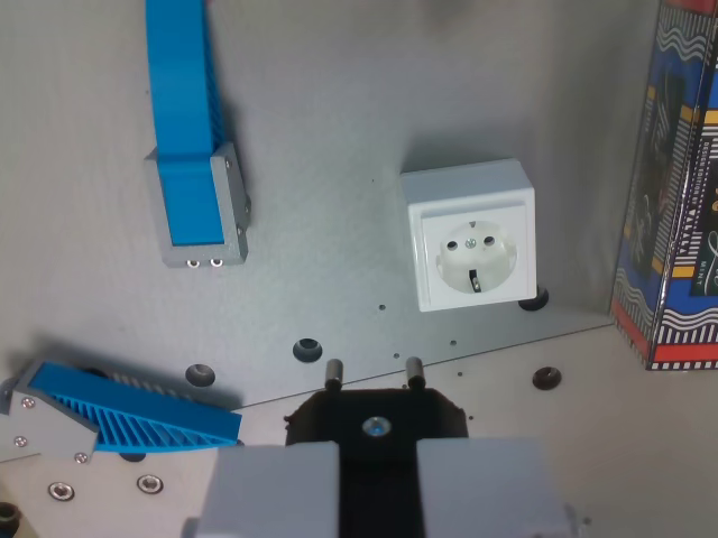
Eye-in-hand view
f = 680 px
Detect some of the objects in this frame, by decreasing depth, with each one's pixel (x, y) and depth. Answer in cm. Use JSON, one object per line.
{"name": "colorful patterned box", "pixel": [664, 299], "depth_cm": 33.6}
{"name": "white power socket", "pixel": [472, 226], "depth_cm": 33.1}

